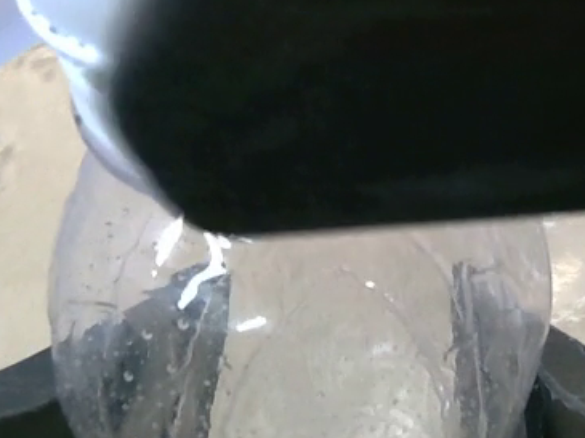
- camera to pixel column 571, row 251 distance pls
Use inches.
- 16.5 inches
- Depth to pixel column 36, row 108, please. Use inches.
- 23.5 inches
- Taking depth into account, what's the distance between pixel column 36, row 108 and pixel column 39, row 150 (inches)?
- 2.0 inches
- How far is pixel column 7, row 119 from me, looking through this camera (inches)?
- 23.6 inches
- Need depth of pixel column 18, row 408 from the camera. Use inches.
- 2.8 inches
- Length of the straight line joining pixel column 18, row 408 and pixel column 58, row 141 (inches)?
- 21.2 inches
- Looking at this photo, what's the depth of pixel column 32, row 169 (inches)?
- 22.2 inches
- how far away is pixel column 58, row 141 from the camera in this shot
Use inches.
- 22.5 inches
